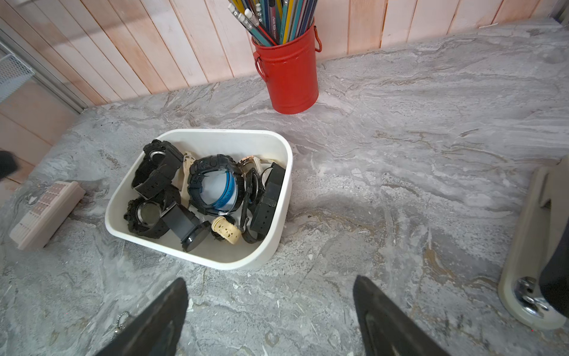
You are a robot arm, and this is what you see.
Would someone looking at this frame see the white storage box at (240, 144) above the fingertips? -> Yes.
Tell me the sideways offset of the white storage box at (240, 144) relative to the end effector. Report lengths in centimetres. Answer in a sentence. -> The arm's lateral step to align the jaws with the white storage box at (240, 144) is 5.3 centimetres left.
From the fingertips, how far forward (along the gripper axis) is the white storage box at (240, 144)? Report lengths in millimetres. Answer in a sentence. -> Along the tool axis, the white storage box at (240, 144) sits beyond the tool tip by 229 millimetres.
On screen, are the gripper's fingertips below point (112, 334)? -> No.
